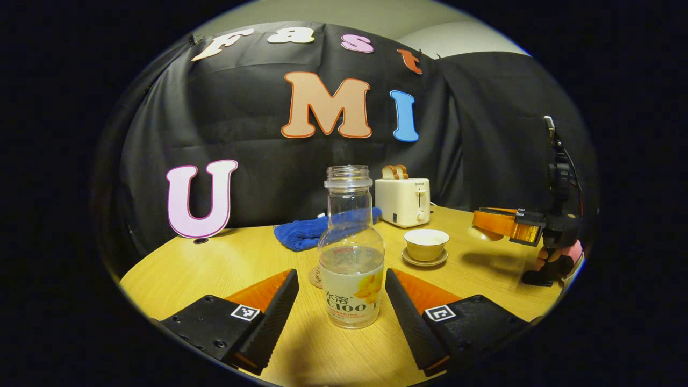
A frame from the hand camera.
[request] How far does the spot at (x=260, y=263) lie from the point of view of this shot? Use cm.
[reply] It's 29 centimetres away.
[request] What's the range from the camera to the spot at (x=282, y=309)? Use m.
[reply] Around 0.09 metres.
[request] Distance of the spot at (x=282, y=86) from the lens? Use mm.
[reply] About 485 millimetres from the camera.
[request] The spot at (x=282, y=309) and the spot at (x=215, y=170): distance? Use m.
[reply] I get 0.58 metres.
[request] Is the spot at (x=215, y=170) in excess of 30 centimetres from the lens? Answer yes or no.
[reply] Yes
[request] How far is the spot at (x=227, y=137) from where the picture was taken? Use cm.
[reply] I'd estimate 46 centimetres.
